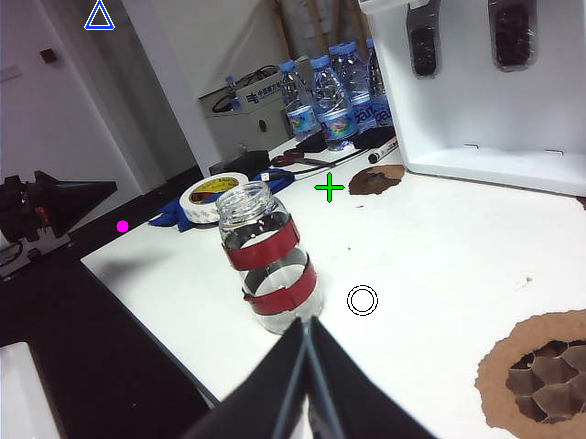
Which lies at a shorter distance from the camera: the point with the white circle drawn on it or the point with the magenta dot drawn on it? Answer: The point with the white circle drawn on it
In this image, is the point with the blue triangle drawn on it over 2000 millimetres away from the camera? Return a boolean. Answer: True
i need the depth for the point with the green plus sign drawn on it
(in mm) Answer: Approximately 626 millimetres
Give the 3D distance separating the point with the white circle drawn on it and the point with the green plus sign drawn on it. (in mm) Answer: Approximately 285 millimetres
